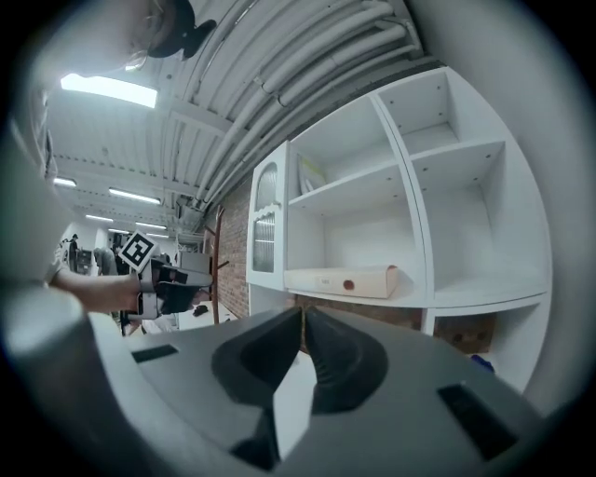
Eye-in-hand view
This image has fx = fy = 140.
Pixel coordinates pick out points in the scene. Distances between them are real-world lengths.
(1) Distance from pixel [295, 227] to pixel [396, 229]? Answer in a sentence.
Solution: The actual distance between pixel [396, 229] and pixel [295, 227] is close to 38.0 cm.
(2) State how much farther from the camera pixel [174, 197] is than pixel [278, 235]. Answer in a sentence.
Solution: Pixel [174, 197] sits deeper in the scene than pixel [278, 235], by 213.5 cm.
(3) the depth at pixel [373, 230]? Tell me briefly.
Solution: The camera sees pixel [373, 230] at a depth of 52.2 cm.
